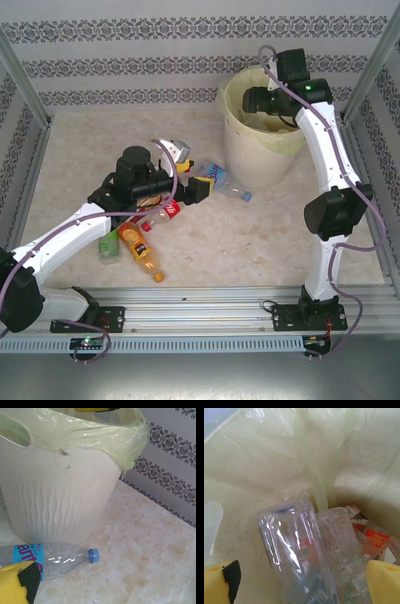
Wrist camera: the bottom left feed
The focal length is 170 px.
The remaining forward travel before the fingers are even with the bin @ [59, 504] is eighteen centimetres.
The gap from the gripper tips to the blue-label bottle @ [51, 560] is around twenty-six centimetres.
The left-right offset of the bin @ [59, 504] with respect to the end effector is ten centimetres left.
